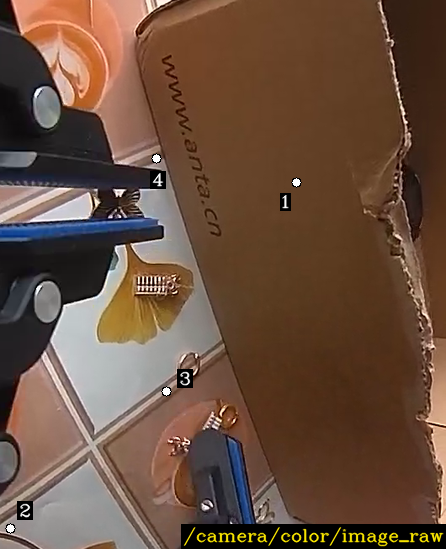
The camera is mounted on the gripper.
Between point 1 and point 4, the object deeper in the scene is point 4.
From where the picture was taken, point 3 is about 234 mm away.
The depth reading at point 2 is 182 mm.
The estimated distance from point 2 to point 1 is 178 mm.
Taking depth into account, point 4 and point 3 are 105 mm apart.
